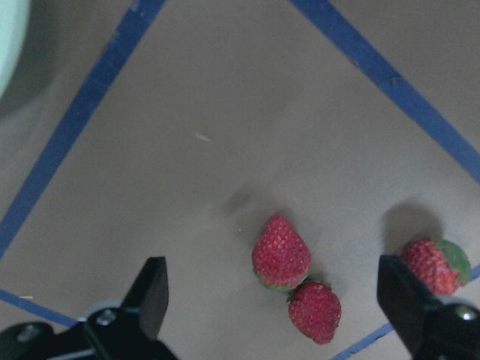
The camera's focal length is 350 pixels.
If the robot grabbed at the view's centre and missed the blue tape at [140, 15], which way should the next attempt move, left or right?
left
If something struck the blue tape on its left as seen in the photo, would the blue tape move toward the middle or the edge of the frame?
the middle
